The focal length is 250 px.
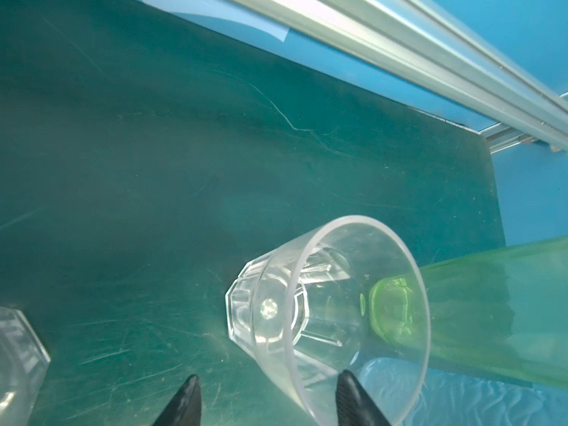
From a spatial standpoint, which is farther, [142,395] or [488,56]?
[488,56]

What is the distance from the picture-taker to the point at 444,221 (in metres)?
0.318

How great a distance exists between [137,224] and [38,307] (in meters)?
0.058

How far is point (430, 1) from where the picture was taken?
7.44 inches

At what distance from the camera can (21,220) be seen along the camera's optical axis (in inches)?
4.61

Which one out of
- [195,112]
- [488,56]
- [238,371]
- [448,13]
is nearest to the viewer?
[238,371]

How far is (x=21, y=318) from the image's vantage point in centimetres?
10.8

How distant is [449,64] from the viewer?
0.215 metres

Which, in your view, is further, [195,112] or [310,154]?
[310,154]

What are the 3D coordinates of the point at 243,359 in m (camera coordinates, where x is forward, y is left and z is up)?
(0.158, 0.027, -0.089)

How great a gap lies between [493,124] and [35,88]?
1.751 feet

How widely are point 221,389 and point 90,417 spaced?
67mm

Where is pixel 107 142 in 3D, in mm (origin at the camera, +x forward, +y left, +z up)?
(146, 102, 38)

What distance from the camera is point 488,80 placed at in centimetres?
24.2

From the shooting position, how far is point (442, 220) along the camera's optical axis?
0.316m

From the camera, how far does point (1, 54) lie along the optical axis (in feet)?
0.425

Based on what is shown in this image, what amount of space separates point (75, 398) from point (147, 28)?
0.208m

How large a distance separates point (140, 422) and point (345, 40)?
237 millimetres

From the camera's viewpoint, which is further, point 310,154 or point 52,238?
point 310,154

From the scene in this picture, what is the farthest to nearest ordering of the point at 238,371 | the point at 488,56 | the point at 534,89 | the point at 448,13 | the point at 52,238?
the point at 534,89
the point at 488,56
the point at 448,13
the point at 238,371
the point at 52,238

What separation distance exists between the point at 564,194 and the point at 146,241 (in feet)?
1.806

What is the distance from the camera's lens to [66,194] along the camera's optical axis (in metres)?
0.129

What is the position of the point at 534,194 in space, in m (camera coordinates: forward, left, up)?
(0.424, -0.387, 0.025)
